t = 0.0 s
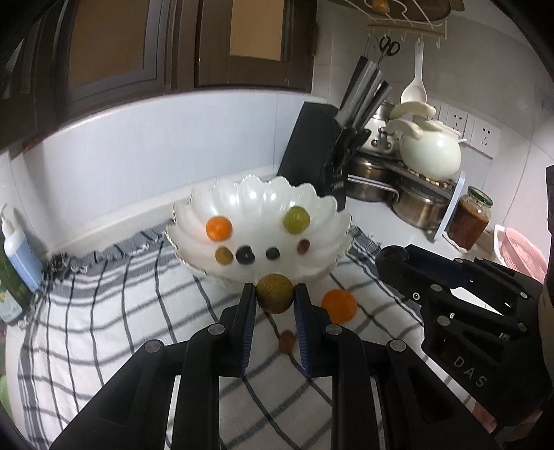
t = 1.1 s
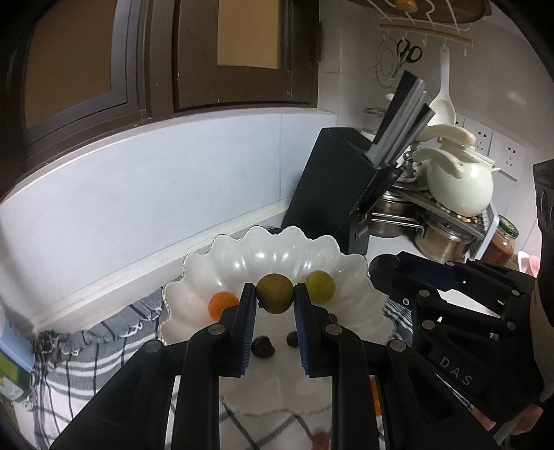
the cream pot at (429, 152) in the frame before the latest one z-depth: 12.7 inches.
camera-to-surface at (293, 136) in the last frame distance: 15.3 inches.
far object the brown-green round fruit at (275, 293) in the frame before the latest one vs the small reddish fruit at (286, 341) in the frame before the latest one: The small reddish fruit.
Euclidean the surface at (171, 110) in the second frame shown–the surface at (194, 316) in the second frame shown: 12.5 inches.
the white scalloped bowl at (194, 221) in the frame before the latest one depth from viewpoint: 13.7 inches.
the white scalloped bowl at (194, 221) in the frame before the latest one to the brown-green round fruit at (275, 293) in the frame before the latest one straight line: 11.0 inches.
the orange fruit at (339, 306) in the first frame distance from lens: 9.3 inches.
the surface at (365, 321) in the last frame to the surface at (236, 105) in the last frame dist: 16.4 inches.
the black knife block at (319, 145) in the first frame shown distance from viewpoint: 14.4 inches.
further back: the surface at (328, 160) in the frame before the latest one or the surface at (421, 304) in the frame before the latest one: The surface at (328, 160) in the frame before the latest one.
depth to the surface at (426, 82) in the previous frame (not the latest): 14.5 inches.
